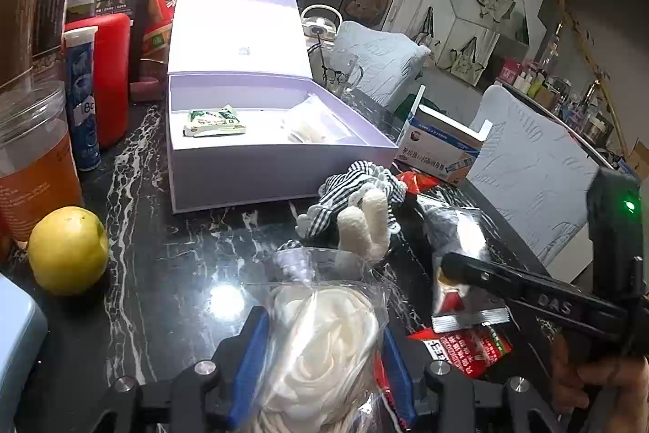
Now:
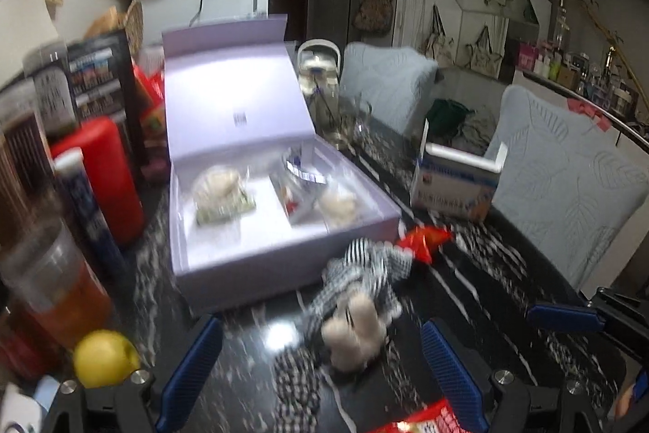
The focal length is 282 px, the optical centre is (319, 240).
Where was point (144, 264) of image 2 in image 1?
[123, 164]
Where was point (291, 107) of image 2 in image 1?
[292, 53]
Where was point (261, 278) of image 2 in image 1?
[260, 178]
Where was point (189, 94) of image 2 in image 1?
[199, 19]
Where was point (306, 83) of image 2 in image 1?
[307, 38]
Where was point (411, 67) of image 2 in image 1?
[403, 51]
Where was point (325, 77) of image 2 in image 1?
[324, 39]
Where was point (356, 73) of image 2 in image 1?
[346, 47]
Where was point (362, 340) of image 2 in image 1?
[372, 239]
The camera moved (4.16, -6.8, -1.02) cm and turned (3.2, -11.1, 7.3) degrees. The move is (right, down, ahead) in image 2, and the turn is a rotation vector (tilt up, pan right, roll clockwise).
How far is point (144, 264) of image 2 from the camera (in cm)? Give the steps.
Match in image 1: (123, 164)
Lens distortion: too large to triangulate
Estimated depth ≈ 28.0 cm
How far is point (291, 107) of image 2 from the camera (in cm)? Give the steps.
Match in image 1: (292, 53)
Lens distortion: too large to triangulate
Estimated depth ≈ 41.1 cm
